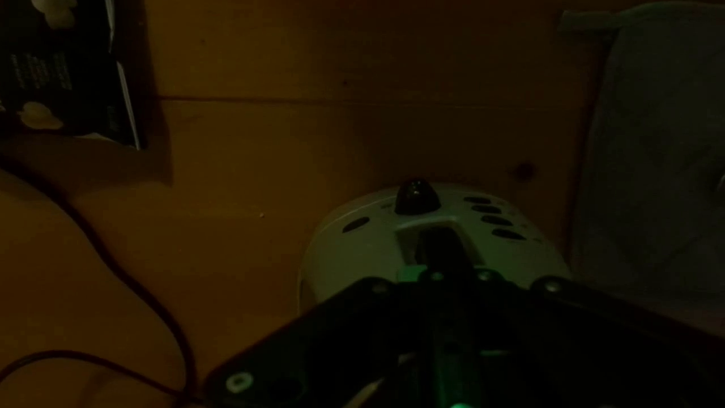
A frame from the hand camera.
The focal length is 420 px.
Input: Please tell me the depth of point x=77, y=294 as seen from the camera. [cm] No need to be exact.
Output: 30 centimeters
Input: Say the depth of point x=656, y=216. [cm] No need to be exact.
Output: 30 centimeters
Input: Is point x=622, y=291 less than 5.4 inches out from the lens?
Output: no
